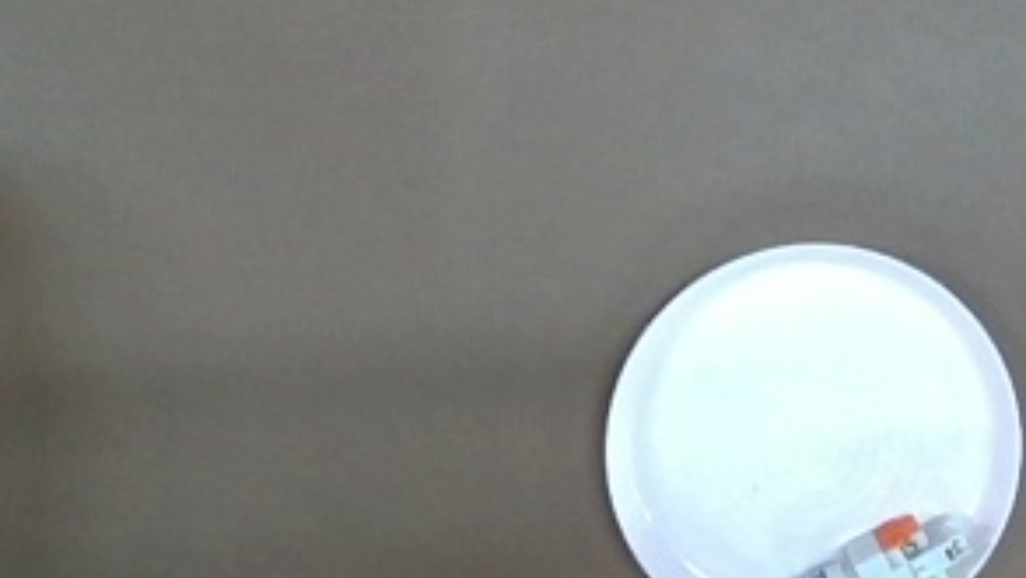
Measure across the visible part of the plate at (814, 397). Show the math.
True size ≈ 18.4 cm
Edge pixels: (607, 450), (1020, 450)
Size in pixels = 1020 - 607 = 413 px
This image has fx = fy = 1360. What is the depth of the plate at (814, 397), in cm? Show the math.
Distance = focal length · true size / size in pixels = 1360 · 18.4 / 413 = 60.6 cm
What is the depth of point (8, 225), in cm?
60.4
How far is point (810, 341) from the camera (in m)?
0.61
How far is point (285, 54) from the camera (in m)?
0.59
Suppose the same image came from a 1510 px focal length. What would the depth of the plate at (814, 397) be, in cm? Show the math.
Distance = focal length · true size / size in pixels = 1510 · 18.4 / 413 = 67.3 cm
